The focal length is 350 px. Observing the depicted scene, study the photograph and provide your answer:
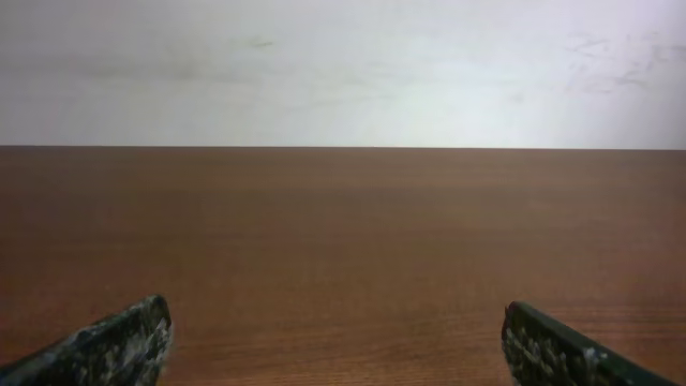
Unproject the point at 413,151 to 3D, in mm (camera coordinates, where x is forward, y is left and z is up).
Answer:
(631, -126, 76)

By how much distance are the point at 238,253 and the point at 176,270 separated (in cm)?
6.2

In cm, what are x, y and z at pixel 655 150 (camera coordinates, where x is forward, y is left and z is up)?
(70.5, -63.8, 8.8)

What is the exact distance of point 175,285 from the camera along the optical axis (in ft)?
1.077

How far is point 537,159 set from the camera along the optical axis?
63.1cm

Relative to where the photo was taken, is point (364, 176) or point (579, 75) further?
point (579, 75)

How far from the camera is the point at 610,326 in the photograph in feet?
1.020

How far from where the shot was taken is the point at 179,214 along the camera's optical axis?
0.427m

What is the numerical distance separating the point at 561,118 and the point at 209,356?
27.26 inches

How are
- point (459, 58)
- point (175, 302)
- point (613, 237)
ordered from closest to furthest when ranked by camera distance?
point (175, 302) < point (613, 237) < point (459, 58)

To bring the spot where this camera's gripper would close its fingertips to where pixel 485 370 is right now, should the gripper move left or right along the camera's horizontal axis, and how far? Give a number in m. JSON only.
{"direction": "right", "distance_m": 0.111}

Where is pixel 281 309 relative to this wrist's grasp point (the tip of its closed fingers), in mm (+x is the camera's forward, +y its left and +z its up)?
(215, 55, -70)

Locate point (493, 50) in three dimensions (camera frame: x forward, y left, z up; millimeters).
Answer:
(576, -249, 238)

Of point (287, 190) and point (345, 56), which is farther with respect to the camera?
point (345, 56)

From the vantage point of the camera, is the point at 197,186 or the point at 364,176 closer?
the point at 197,186

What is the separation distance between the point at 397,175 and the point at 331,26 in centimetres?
25.1

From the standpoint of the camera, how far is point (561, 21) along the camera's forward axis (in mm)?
564

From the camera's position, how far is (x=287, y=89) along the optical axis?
1.886 feet

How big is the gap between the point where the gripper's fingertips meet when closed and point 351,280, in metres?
0.257

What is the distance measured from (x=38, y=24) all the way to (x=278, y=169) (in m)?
0.396

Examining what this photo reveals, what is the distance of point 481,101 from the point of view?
61.8cm

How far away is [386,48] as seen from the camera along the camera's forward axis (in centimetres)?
55.8

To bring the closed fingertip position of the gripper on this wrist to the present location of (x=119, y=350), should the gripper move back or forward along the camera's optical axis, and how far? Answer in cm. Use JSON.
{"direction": "back", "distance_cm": 2.3}

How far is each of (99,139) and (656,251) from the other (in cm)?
82.3

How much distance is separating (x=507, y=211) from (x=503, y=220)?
0.026 meters

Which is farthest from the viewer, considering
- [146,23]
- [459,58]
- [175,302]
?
[459,58]

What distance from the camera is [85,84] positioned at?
0.538 metres
